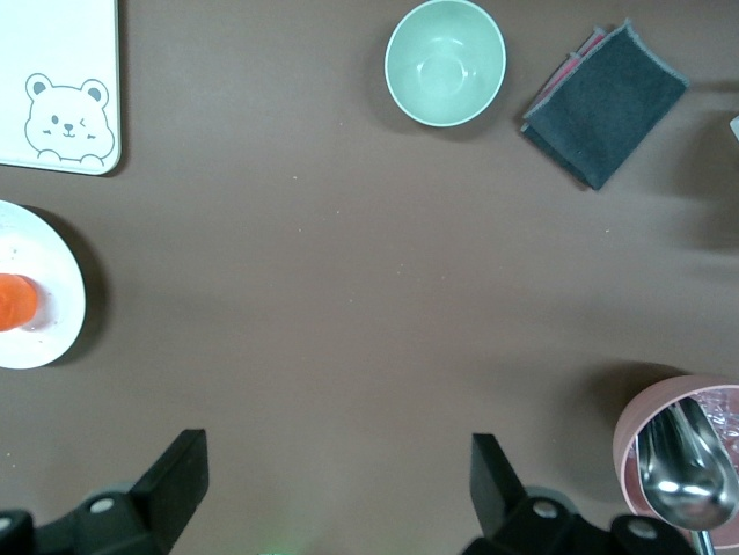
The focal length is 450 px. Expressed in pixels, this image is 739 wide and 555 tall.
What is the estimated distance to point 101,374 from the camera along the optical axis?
24.69 inches

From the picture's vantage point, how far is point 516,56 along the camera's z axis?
49.2 cm

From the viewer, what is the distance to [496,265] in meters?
0.542

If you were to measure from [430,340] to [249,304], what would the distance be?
0.779 feet

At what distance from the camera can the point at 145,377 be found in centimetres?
62.0

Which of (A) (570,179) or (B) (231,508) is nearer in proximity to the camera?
(A) (570,179)

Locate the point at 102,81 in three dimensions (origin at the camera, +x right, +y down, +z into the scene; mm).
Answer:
(-321, -235, 537)

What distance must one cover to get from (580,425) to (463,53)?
475mm

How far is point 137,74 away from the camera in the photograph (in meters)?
0.535

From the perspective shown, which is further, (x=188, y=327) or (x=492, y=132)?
(x=188, y=327)

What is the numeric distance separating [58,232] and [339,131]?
396 mm

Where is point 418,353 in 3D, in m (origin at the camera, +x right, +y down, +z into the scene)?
(0.063, 0.098, 0.574)

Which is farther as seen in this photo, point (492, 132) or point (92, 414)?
point (92, 414)

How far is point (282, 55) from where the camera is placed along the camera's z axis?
51.4 centimetres

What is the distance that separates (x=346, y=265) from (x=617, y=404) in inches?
15.24

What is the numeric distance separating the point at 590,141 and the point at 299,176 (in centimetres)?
33.2

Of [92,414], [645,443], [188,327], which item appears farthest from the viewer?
[92,414]

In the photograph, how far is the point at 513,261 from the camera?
53.9 centimetres

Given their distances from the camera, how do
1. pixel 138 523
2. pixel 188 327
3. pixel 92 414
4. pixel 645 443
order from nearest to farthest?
pixel 138 523, pixel 645 443, pixel 188 327, pixel 92 414

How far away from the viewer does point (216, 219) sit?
563mm

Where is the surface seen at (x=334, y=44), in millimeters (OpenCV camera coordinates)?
(-40, -264, 507)

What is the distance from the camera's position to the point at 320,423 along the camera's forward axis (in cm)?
60.9

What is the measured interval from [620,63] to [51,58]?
0.652 metres
